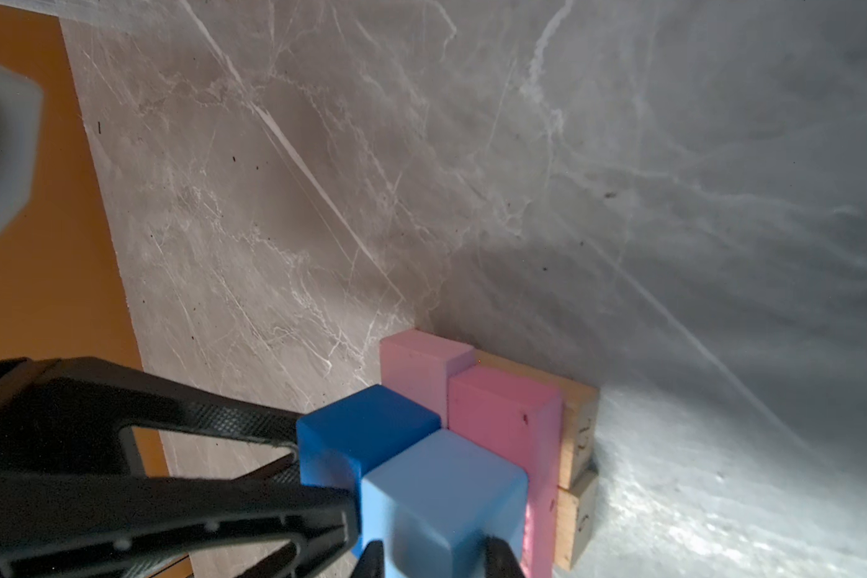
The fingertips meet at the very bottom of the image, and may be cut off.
Centering the claw on the light-blue cube seen at column 446, row 495 means moving it 0.4cm to the right and 1.2cm up.
